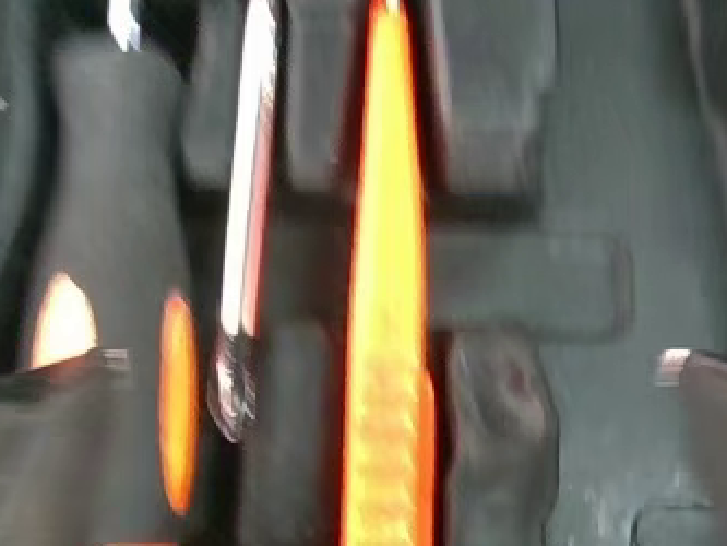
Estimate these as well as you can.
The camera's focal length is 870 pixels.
**Question:** Which one's further back, point <75, 501> or the screwdriver handle at <116, 267>?
1. point <75, 501> 2. the screwdriver handle at <116, 267>
**Answer:** 2

**Question:** camera distance: point <581, 180> less than point <254, 499>?
1. No 2. Yes
**Answer:** 1

**Question:** How far does point <75, 501> sit from the screwdriver handle at <116, 267>?
1. 2.7 cm 2. 7.6 cm 3. 1.6 cm 4. 4.5 cm
**Answer:** 4

